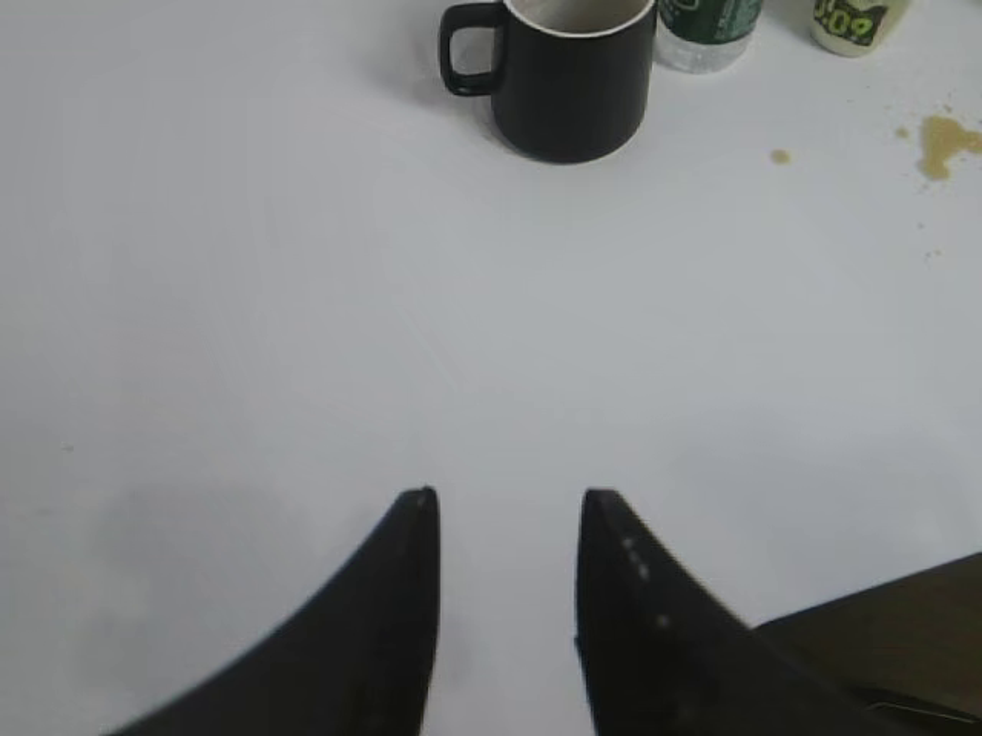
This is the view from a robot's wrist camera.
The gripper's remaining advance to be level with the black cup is 303 mm.
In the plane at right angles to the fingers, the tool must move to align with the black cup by 30 mm right and 67 mm up.
